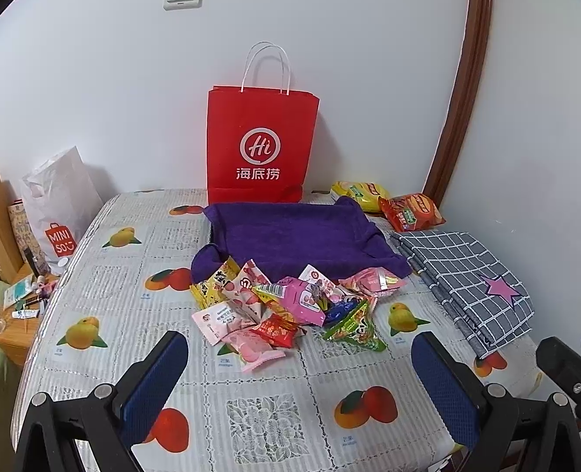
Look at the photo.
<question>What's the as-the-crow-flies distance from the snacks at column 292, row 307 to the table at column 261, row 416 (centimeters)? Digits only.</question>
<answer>13.9</answer>
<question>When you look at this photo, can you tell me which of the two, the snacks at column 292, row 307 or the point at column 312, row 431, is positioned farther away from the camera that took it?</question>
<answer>snacks at column 292, row 307</answer>
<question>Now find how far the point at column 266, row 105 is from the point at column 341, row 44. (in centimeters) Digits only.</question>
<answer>28.0</answer>
